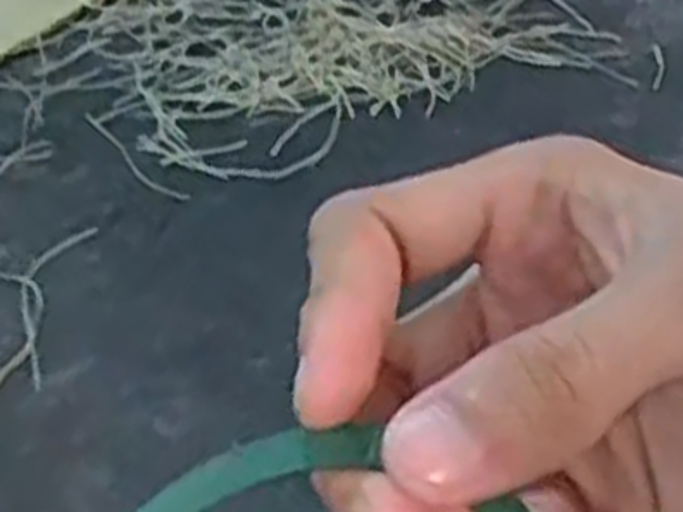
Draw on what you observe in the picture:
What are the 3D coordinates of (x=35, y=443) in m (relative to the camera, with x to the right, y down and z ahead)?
(-0.069, 0.043, 0.302)

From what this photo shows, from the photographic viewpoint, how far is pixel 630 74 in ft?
1.357

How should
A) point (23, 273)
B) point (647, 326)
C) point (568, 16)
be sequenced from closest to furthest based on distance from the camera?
1. point (647, 326)
2. point (23, 273)
3. point (568, 16)

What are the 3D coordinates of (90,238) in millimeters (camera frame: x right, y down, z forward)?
(-69, -5, 366)

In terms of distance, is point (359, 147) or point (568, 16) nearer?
point (359, 147)

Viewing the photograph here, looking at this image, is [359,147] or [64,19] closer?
[359,147]

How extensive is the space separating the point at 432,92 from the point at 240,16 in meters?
0.088

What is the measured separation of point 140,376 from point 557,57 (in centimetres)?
18.6

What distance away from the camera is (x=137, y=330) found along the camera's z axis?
334mm

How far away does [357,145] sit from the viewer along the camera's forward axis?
1.300 ft

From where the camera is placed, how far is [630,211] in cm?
21.8

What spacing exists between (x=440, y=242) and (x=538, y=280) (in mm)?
21

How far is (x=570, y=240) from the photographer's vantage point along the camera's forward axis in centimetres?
22.7

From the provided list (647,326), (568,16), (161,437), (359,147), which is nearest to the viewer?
(647,326)

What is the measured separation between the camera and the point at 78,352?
0.328 meters

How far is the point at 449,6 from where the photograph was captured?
0.458 meters

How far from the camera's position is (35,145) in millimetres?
408

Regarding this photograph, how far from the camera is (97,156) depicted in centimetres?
40.2

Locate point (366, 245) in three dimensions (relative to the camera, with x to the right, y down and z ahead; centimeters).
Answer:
(0.4, -0.2, 21.8)

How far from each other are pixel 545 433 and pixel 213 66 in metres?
0.279

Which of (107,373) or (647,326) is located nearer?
(647,326)

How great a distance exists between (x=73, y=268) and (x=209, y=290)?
1.57 inches
